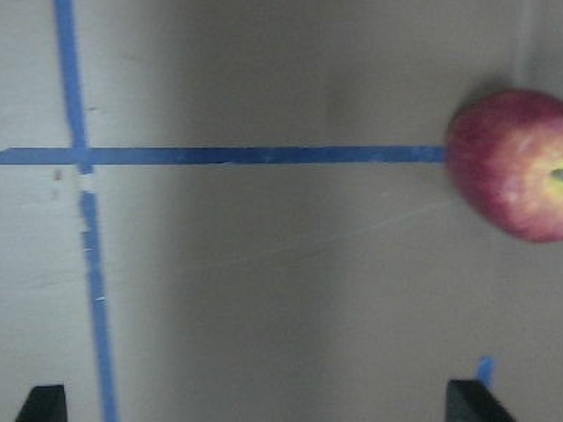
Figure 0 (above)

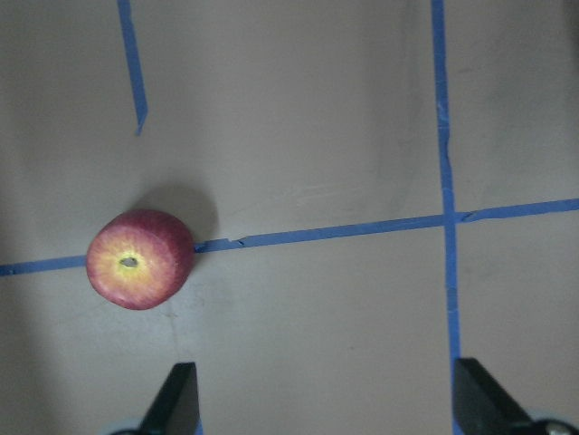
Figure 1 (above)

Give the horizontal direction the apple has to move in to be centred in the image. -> right
